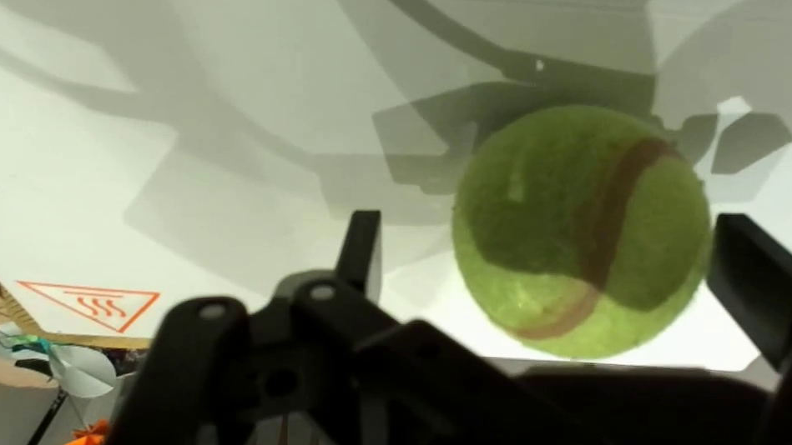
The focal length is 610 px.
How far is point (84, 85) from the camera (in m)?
0.163
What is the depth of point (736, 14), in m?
0.148
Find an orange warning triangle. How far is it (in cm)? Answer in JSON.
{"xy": [113, 306], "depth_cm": 25.5}
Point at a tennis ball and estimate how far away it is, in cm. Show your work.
Location: (584, 221)
Edges: (503, 128), (657, 333)
Span in pixels = √((657 − 503)² + (333 − 128)²) = 256 px
Actual span ≈ 6.0 cm
Distance from the camera = focal length × actual span ÷ span in pixels = 610 × 6.0 ÷ 256 = 14.3 cm
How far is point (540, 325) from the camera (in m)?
0.141
